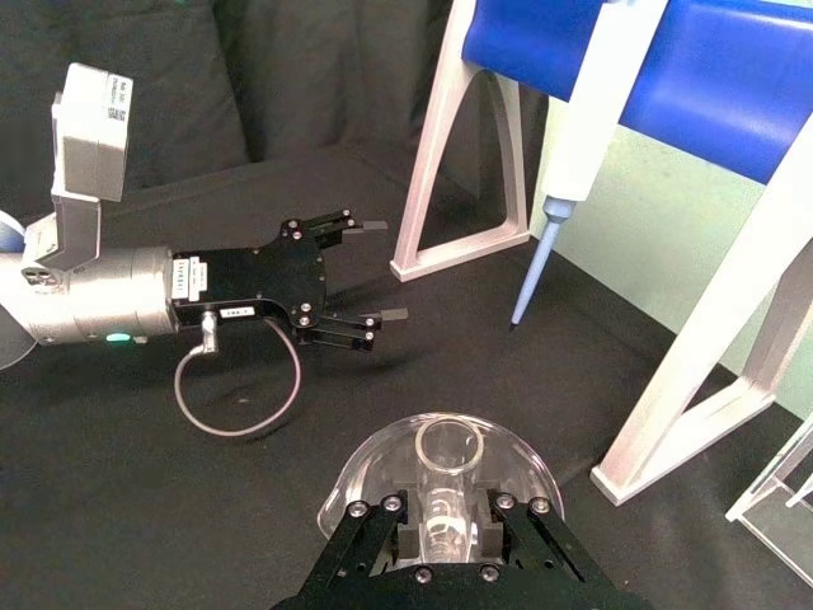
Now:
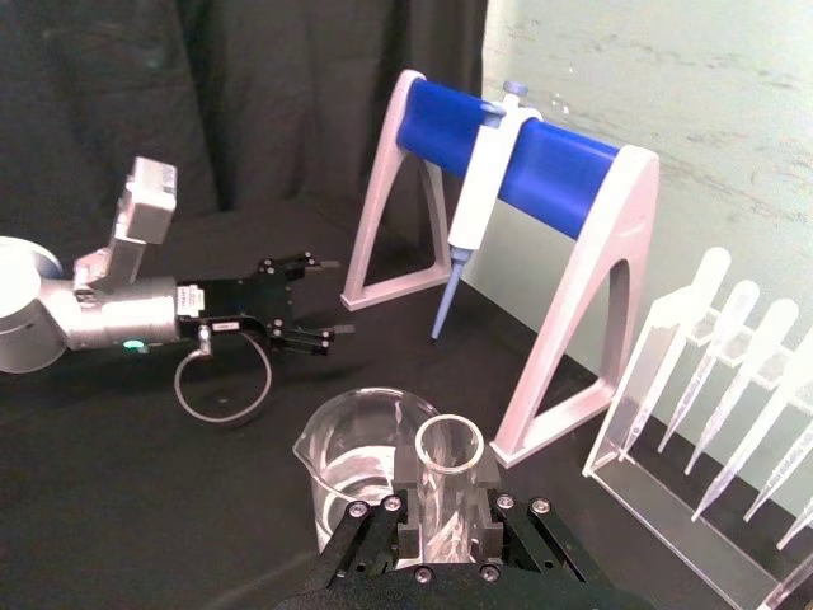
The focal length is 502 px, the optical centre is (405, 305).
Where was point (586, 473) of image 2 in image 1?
[731, 516]
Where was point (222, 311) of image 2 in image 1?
[232, 293]
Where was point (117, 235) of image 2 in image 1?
[54, 189]
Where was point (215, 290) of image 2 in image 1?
[222, 263]
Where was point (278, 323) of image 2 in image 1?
[306, 308]
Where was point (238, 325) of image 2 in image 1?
[253, 311]
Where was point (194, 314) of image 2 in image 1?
[195, 297]
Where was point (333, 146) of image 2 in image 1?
[380, 81]
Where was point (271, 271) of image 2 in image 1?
[297, 236]
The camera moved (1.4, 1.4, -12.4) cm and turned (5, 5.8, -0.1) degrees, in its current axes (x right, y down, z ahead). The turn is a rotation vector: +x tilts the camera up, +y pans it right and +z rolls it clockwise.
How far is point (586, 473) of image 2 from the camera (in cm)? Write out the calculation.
In image 1: (731, 516)
Lens distortion: small
With the camera's turn undone = (731, 516) rotated by (-5, -5.8, 0.1) degrees = (674, 556)
Disparity in x = 674 - 586 = 88 px
Pixels from centre = 674 - 405 = 269 px
Depth = (focal length * move right - pixels from centre * move ahead) / disparity = (502 * 1.4 - 269 * (-12.4)) / 88 = (702.8 - (-3335.6)) / 88 = 4038.4 / 88 = 45.9 cm
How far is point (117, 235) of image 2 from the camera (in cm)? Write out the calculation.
In image 1: (54, 189)
Lens distortion: small
With the camera's turn undone = (54, 189) rotated by (-5, -5.8, 0.1) degrees = (-20, 226)
Disparity in x = -20 - 117 = -137 px
Pixels from centre = -20 - 405 = -425 px
Depth = (focal length * move right - pixels from centre * move ahead) / disparity = (502 * 1.4 - (-425) * (-12.4)) / (-137) = (702.8 - 5270) / (-137) = -4567.2 / (-137) = 33.3 cm
